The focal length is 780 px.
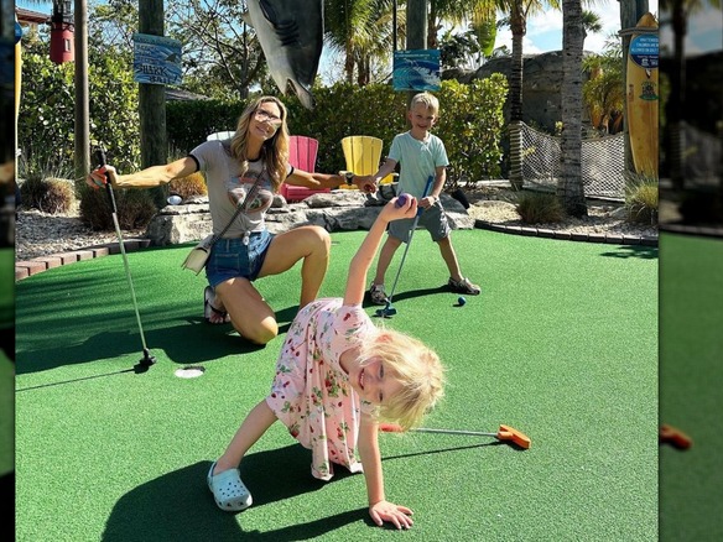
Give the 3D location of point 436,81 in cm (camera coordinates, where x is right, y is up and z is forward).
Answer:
(78, 198, 816)

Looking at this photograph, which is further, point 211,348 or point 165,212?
point 165,212

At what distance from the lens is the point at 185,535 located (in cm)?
211

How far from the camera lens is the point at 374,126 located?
499 inches

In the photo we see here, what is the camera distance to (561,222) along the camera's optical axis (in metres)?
8.92

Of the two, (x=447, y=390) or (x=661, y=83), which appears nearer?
(x=661, y=83)

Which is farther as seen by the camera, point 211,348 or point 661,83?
point 211,348

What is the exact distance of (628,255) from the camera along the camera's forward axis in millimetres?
6732

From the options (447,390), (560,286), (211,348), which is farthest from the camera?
(560,286)

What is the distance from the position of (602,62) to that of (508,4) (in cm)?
1183

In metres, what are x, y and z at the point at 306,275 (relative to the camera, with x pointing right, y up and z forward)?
(-0.31, -0.02, 4.44)

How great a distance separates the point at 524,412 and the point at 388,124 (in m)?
10.0

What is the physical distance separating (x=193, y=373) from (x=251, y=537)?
62.6 inches

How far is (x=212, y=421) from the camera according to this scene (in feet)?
9.78

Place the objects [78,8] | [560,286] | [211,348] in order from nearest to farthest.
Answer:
[211,348] < [560,286] < [78,8]

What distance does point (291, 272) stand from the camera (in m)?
5.86

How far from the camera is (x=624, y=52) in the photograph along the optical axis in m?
9.50

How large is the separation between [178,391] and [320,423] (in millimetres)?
1175

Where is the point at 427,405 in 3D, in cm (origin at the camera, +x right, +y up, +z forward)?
(17, -35, 203)

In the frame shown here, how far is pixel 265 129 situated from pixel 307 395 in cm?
207

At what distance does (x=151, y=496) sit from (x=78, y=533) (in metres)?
0.27

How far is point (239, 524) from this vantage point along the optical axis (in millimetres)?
2168

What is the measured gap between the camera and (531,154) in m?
14.5
